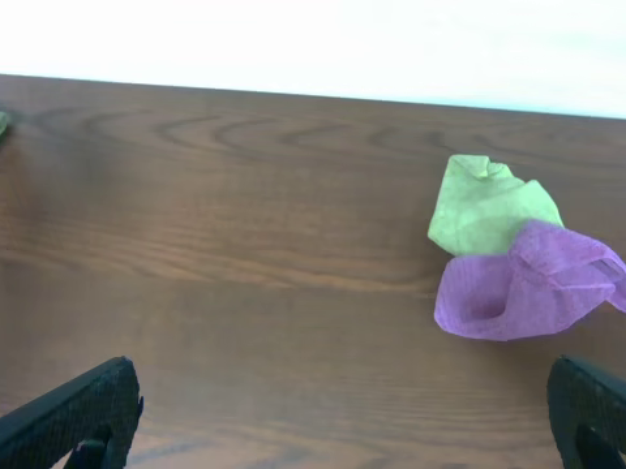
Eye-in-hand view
**What's the distance to the purple cloth at 515,295 from the camera position?
A. 25.9 cm
B. 47.7 cm
C. 88.0 cm**
B.

**what's the side-to-side gap from the fingers to the purple cloth at 515,295
A. right 20.0 cm
B. left 20.0 cm**
A.

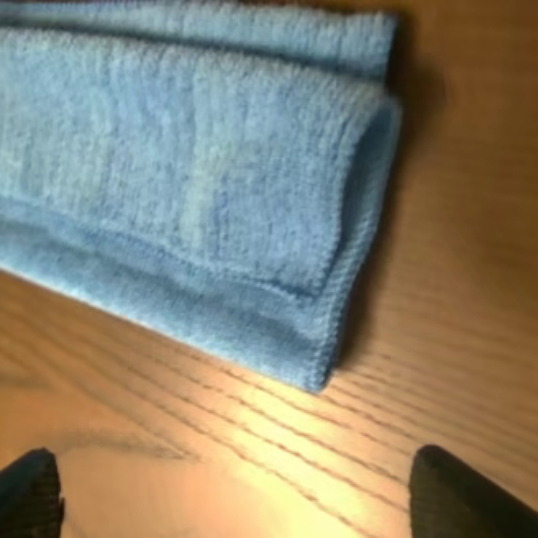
**What's the distance to the blue cloth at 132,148 from the camera position?
A. 42.3 cm
B. 8.8 cm
C. 92.9 cm
D. 19.3 cm**
D.

**what's the side-to-side gap from the fingers to the blue cloth
A. right 3.6 cm
B. left 3.6 cm**
B.

